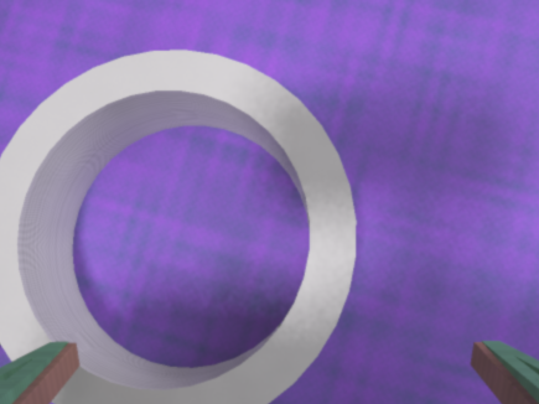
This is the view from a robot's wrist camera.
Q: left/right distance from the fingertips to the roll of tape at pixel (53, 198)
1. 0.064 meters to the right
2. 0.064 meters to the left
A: 2.
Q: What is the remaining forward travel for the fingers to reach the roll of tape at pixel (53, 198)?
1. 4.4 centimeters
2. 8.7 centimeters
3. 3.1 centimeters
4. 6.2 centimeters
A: 3.
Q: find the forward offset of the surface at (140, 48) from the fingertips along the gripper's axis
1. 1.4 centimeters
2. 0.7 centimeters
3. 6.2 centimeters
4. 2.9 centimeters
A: 3.
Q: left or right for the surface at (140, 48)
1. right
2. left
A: 2.
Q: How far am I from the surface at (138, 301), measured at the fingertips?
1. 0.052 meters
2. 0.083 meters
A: 1.
